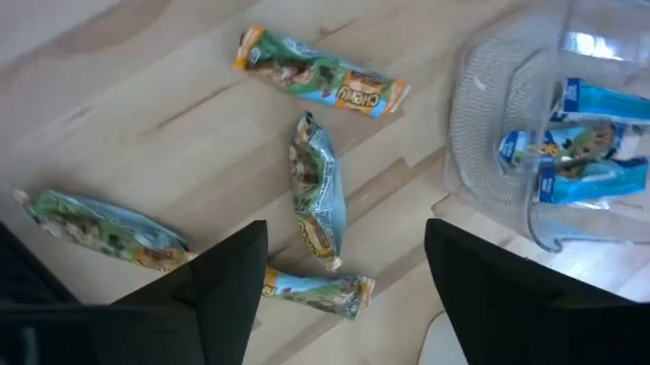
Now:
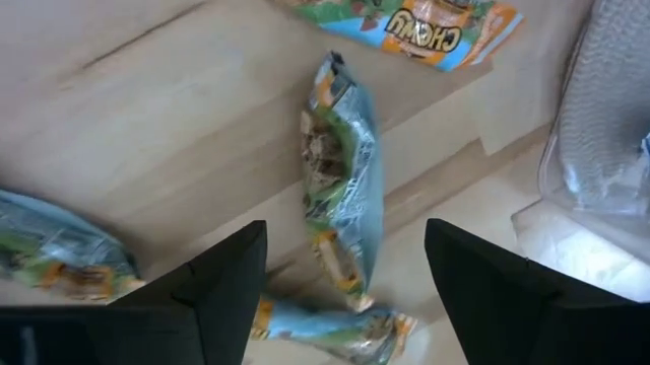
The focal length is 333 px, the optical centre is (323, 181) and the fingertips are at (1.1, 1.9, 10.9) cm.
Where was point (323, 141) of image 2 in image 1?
[304, 163]
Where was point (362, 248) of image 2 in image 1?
[333, 231]
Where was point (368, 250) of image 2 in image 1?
[337, 232]
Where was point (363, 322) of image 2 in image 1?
[338, 282]
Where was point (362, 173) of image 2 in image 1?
[328, 181]
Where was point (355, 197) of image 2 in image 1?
[326, 197]
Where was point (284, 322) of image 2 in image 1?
[286, 282]
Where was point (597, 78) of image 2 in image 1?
[468, 116]
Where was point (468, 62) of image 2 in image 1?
[388, 111]
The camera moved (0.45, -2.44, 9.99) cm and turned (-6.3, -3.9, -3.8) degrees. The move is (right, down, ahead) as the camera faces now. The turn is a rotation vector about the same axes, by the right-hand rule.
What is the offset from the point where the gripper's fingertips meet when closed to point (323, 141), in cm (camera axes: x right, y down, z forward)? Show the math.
Same point in image 1: (304, 163)
Lens distortion: small
Corrected for the turn = (304, 163) rotated by (6.3, 3.9, 3.8) degrees = (329, 125)
Parallax in y = 125 − 141 = -16 px
Pixels from centre = 125 − 181 = -56 px
Depth = (focal length × move down − pixels from centre × move ahead) / parallax = (333 × (-2.44) − (-56) × 9.99) / (-16) = (-812.52 − (-559.44)) / (-16) = -253.08 / (-16) = 15.8 cm
Right of the camera = (x − centre x) × depth / focal length = (323 − 323) × 15.8 / 333 = 0.0 cm
Down from the camera = (y − centre y) × depth / focal length = (141 − 181) × 15.8 / 333 = -1.9 cm
From the fingertips = (right, down, depth) − fingertips = (0.0, -1.9, 15.8) − (1.1, 1.9, 10.9) = (-1.1, -3.8, 4.9) cm
Would closing now pinch that exact spot? no
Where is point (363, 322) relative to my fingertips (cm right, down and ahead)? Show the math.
Same point in image 1: (338, 282)
Lens distortion: small
Corrected for the turn = (338, 282) rotated by (6.3, 3.9, 3.8) degrees = (355, 245)
Parallax in y = 245 − 322 = -77 px
Pixels from centre = 245 − 181 = 64 px
Depth = (focal length × move down − pixels from centre × move ahead) / parallax = (333 × (-2.44) − 64 × 9.99) / (-77) = (-812.52 − 639.36) / (-77) = -1451.88 / (-77) = 18.9 cm
Right of the camera = (x − centre x) × depth / focal length = (363 − 323) × 18.9 / 333 = 2.3 cm
Down from the camera = (y − centre y) × depth / focal length = (322 − 181) × 18.9 / 333 = 8.0 cm
From the fingertips = (right, down, depth) − fingertips = (2.3, 8.0, 18.9) − (1.1, 1.9, 10.9) = (1.2, 6.1, 8.0) cm
Would closing now pinch that exact spot? no
